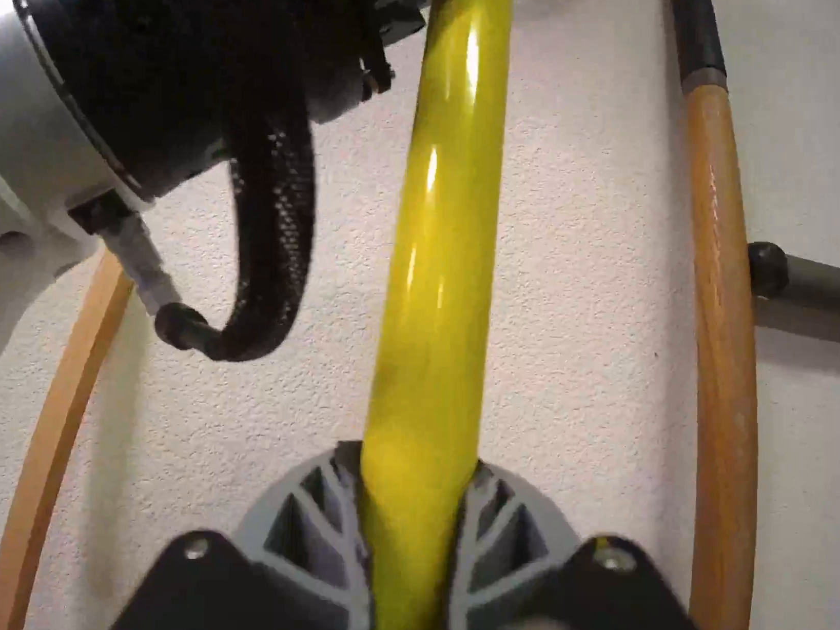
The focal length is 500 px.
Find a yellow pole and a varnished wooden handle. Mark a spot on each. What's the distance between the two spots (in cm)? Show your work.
Yellow pole: pixel (425, 411), depth ≈ 10.4 cm
Varnished wooden handle: pixel (110, 291), depth ≈ 32.8 cm
Difference in the image plane ≈ 20.8 cm
Depth difference = 32.8 − 10.4 = 22.4 cm
Distance = √(difference in the image plane² + depth difference²) = √(20.8² + 22.4²) = 30.6 cm
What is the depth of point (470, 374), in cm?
10.8
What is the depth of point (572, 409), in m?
0.340
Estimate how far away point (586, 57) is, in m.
0.408
